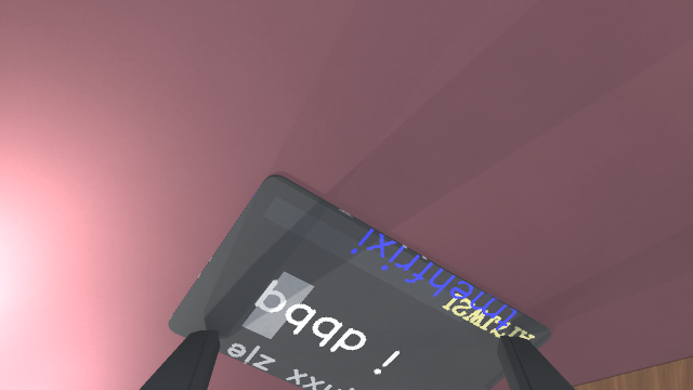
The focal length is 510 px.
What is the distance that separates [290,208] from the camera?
11.2 centimetres

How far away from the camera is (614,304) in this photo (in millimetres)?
129

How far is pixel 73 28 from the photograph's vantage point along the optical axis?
93 mm

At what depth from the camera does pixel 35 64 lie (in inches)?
3.77

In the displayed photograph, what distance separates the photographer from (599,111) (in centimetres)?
10.3

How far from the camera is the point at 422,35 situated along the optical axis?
9.5 cm

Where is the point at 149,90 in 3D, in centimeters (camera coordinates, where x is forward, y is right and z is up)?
(9.9, -3.8, 2.0)

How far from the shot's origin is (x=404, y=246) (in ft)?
0.387

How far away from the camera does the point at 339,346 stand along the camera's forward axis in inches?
5.24

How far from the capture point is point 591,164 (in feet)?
0.357
